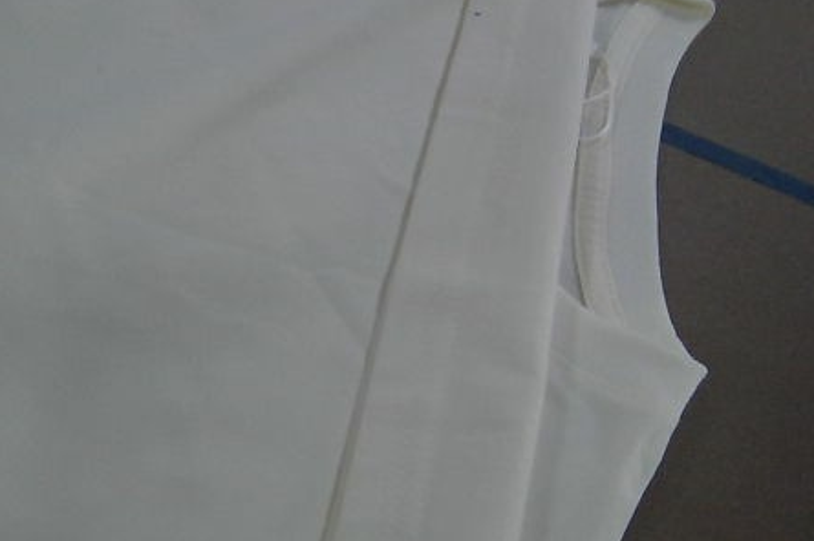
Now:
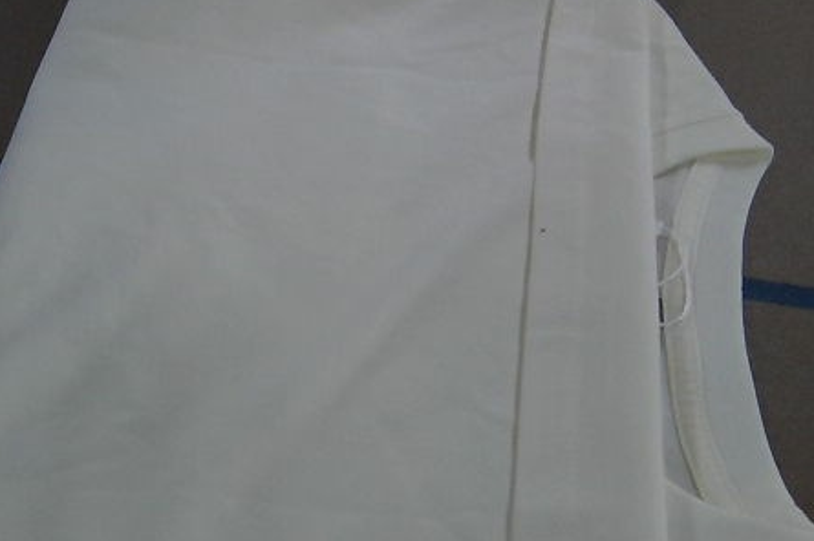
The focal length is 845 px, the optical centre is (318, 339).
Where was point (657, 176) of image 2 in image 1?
[599, 2]
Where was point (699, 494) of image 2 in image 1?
[586, 304]
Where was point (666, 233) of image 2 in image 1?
[599, 56]
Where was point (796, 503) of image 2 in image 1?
[678, 334]
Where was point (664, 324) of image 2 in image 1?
[582, 138]
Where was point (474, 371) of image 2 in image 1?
[377, 131]
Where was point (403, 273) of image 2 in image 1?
[318, 15]
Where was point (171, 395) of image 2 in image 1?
[14, 66]
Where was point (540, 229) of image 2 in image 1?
[474, 13]
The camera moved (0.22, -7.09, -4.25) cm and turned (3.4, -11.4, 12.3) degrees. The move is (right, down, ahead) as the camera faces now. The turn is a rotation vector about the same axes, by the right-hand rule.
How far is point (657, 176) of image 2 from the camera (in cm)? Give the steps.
Same point in image 1: (599, 2)
Lens distortion: small
Corrected for the turn = (599, 2) rotated by (-3.4, 11.4, -12.3) degrees = (709, -39)
Shift in y = -39 - 176 = -215 px
Pixels from centre = -39 - 339 = -378 px
Depth = (focal length * move down - pixels from centre * move ahead) / shift = (845 * (-7.09) - (-378) * (-4.25)) / (-215) = (-5991.05 - 1606.5) / (-215) = -7597.55 / (-215) = 35.3 cm
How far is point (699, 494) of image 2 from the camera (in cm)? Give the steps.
Same point in image 1: (586, 304)
Lens distortion: small
Corrected for the turn = (586, 304) rotated by (-3.4, 11.4, -12.3) degrees = (774, 273)
Shift in y = 273 - 494 = -221 px
Pixels from centre = 273 - 339 = -66 px
Depth = (focal length * move down - pixels from centre * move ahead) / shift = (845 * (-7.09) - (-66) * (-4.25)) / (-221) = (-5991.05 - 280.5) / (-221) = -6271.55 / (-221) = 28.4 cm
